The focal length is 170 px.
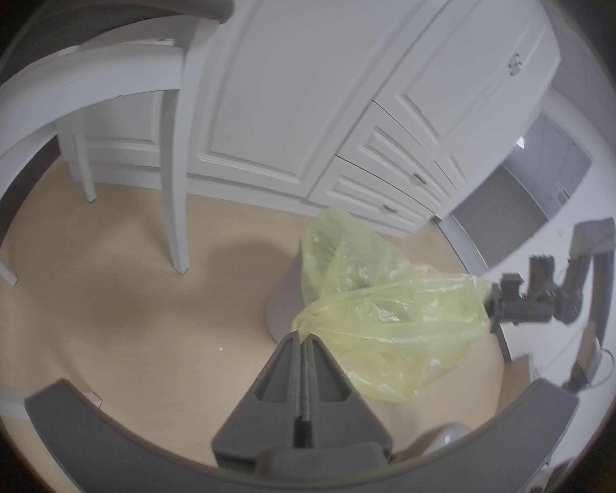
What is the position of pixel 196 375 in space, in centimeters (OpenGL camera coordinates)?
(-19.9, -23.4, -23.1)

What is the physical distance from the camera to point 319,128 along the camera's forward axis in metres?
0.394

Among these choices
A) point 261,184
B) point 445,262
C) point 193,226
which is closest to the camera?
point 193,226

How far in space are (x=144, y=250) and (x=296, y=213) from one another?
1.625 feet

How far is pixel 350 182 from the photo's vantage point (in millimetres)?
572

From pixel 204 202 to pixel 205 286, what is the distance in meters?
0.271

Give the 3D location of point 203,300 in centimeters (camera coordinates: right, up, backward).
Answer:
(-21.8, -11.3, -32.1)

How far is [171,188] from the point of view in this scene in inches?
6.89

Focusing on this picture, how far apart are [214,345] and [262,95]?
0.525 meters

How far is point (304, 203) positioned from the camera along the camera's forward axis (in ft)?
2.013

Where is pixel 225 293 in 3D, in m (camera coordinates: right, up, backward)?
(-0.182, -0.104, -0.354)

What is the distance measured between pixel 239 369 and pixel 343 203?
24.07 inches

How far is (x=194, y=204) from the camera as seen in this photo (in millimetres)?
447

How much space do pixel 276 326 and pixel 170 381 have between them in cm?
22.6

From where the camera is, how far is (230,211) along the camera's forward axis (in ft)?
1.637

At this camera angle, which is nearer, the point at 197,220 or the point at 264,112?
the point at 264,112

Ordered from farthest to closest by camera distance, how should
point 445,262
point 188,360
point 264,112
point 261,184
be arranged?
point 445,262 > point 261,184 > point 264,112 > point 188,360

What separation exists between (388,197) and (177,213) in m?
0.723

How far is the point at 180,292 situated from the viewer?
0.992ft

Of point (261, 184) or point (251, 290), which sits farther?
point (261, 184)

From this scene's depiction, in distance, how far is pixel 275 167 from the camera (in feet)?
1.517

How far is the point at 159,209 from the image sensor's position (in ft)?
1.227

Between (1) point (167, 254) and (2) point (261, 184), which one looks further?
(2) point (261, 184)
